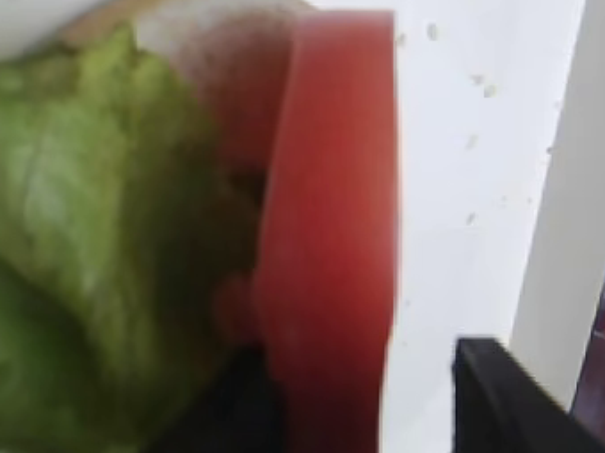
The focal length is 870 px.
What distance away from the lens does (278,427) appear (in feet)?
0.34

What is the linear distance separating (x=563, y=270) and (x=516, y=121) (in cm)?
6.3

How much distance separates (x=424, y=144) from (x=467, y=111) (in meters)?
0.02

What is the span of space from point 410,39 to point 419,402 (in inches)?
4.79

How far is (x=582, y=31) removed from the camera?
0.25 metres

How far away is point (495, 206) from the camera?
9.98 inches

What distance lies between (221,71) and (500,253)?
6.31 inches

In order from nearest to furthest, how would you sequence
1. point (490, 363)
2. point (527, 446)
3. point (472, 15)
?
1. point (527, 446)
2. point (490, 363)
3. point (472, 15)

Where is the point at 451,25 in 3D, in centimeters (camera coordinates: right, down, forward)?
(3.5, -4.7, 20.1)

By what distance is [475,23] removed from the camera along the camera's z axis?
0.21 meters

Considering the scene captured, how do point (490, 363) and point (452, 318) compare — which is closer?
point (490, 363)

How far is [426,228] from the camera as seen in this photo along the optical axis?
0.23 m

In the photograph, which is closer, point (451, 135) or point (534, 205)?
point (451, 135)

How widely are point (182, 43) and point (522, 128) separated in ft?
0.47

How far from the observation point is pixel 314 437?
0.11 meters

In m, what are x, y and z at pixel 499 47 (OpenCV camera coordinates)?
(0.051, -0.046, 0.221)

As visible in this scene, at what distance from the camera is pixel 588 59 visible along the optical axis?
9.86 inches

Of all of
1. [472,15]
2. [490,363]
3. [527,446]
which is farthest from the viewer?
[472,15]

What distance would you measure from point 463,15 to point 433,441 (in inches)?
5.74

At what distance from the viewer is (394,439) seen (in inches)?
10.39

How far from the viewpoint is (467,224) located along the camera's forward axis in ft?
0.80

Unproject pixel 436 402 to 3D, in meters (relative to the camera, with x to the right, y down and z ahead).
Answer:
(0.043, 0.056, 0.276)
